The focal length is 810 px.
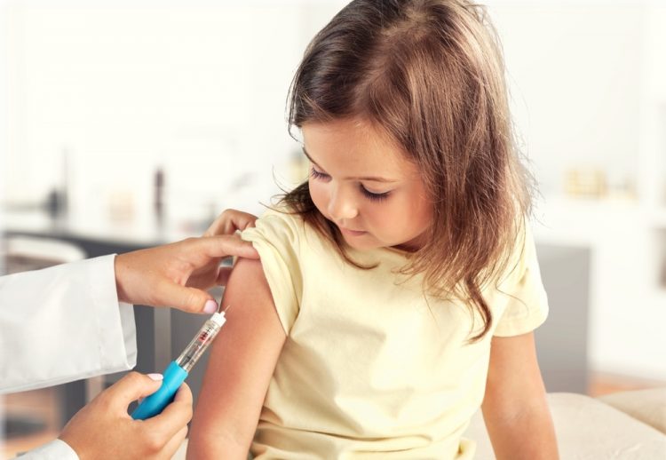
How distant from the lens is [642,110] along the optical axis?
3.73 meters

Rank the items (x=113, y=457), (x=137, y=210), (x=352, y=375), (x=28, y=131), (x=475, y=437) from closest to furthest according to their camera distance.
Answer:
(x=113, y=457), (x=352, y=375), (x=475, y=437), (x=137, y=210), (x=28, y=131)

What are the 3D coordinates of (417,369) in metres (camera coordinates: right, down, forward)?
(0.11, 0.18, 1.07)

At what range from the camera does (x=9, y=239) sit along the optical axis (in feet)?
10.1

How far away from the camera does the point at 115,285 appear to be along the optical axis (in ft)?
3.58

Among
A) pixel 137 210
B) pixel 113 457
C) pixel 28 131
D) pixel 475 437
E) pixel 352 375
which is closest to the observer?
pixel 113 457

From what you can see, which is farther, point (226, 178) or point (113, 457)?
point (226, 178)

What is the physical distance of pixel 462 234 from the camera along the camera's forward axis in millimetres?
1021

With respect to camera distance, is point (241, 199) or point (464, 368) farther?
point (241, 199)

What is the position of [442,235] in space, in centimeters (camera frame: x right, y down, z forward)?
(14, 1, 101)

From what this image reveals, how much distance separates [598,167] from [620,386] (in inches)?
44.9

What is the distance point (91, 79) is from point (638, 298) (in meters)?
3.10

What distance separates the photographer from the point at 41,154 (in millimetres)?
4574

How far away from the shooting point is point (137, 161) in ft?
15.6

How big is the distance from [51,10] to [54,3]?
4cm

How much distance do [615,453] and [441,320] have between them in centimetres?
43

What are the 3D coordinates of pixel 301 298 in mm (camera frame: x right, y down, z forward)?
(-40, 87, 1029)

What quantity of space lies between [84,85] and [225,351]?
3.85m

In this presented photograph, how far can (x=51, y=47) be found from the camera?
444 centimetres

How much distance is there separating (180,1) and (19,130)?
124cm

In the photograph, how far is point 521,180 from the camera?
1106mm

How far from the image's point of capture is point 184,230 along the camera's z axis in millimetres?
3367

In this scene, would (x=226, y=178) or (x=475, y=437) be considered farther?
(x=226, y=178)
